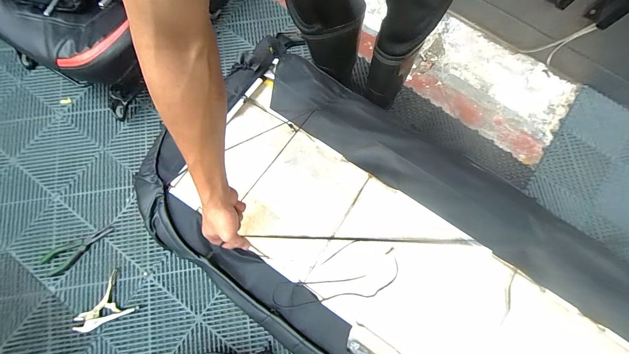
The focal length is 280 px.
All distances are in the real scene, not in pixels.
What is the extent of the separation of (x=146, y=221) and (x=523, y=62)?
4.244ft

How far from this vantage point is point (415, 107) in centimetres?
95.7

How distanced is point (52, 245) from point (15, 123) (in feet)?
1.398

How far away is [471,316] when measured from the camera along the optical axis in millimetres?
577

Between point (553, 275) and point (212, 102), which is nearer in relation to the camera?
point (212, 102)

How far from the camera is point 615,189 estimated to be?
895 millimetres

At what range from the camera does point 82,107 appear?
0.904 metres

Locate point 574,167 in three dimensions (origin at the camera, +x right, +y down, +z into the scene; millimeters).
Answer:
(859, -31, 911)

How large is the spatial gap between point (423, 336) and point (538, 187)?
2.185 feet

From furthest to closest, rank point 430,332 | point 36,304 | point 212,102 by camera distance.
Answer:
point 36,304, point 430,332, point 212,102

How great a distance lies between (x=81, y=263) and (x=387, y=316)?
0.854m

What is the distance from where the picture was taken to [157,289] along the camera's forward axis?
79.5cm

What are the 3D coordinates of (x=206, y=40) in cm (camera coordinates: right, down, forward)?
(-11.7, -14.8, 29.8)

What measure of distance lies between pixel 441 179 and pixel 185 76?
1.919 ft

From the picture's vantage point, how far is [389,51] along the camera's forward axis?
1.953 ft

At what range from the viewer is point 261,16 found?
1.015 meters

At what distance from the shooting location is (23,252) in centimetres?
78.8

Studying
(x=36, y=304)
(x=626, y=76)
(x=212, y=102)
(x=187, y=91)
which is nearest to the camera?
(x=187, y=91)

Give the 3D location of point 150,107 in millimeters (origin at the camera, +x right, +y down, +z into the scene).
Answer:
(-549, -231, 921)

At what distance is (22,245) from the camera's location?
794 millimetres

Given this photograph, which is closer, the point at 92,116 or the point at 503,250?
the point at 503,250

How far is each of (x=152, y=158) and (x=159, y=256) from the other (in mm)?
349

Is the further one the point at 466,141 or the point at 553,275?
the point at 466,141
